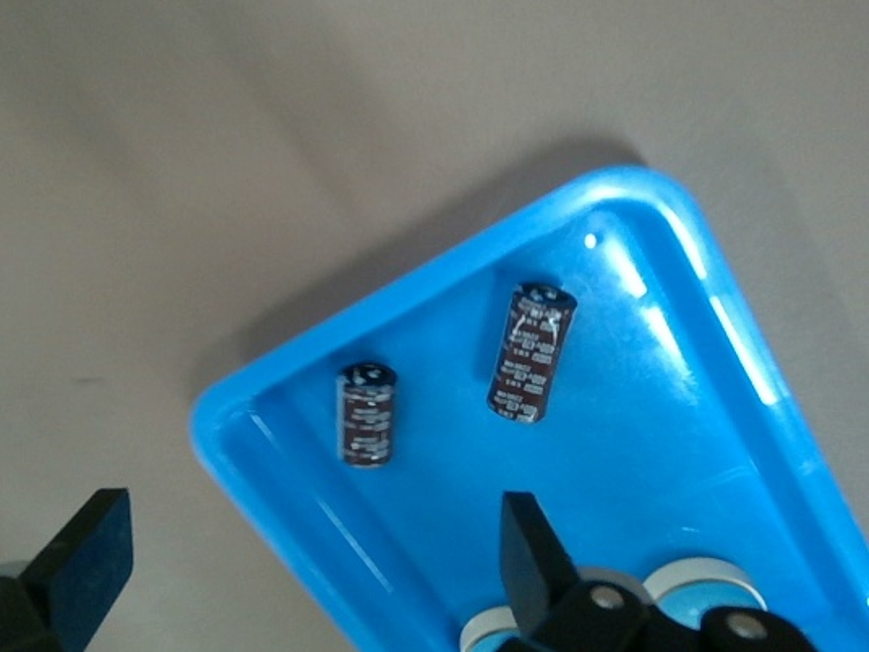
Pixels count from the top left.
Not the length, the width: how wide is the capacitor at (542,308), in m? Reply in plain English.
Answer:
Maybe 0.025 m.
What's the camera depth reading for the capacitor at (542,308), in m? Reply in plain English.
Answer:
The capacitor at (542,308) sits about 0.283 m away.
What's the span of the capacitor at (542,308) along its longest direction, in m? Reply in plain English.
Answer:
0.068 m, roughly.
